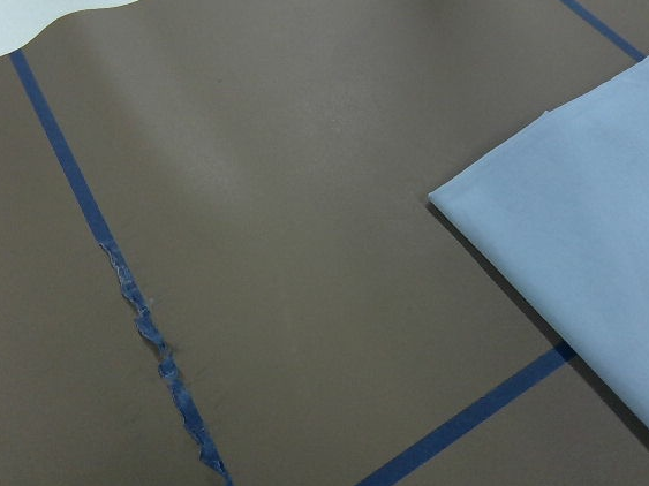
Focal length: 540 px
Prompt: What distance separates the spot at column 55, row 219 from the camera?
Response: 0.34 meters.

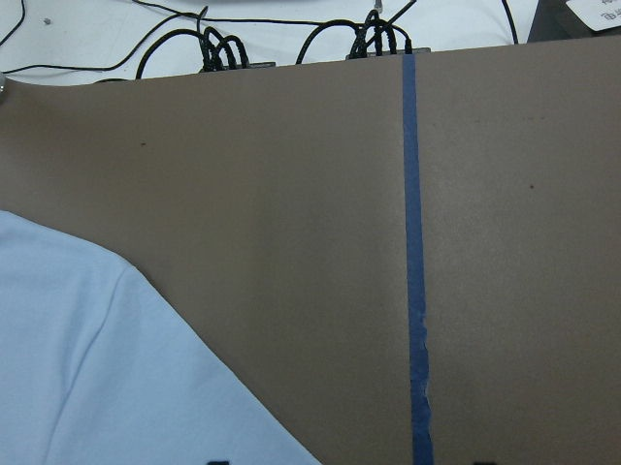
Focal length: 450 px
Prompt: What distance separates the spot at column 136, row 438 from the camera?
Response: 0.25 meters.

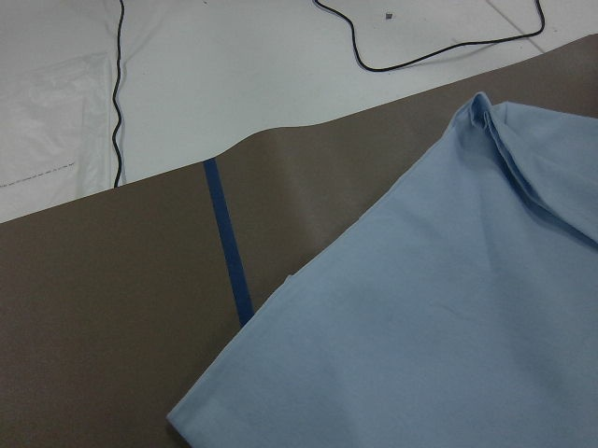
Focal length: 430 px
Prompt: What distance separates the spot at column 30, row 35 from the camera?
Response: 0.71 meters.

